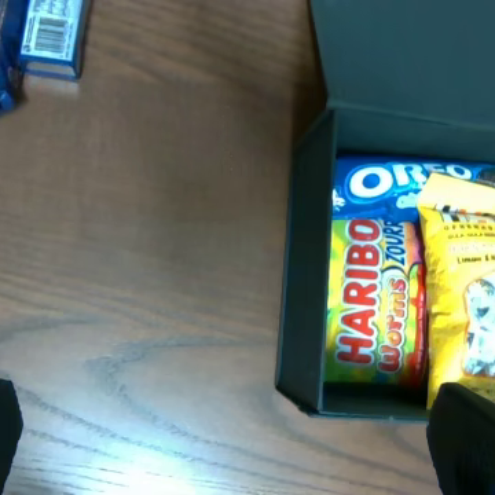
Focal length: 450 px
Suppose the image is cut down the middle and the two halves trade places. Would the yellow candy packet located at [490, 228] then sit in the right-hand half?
No

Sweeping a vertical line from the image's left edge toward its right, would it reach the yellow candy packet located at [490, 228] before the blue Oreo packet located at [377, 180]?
No

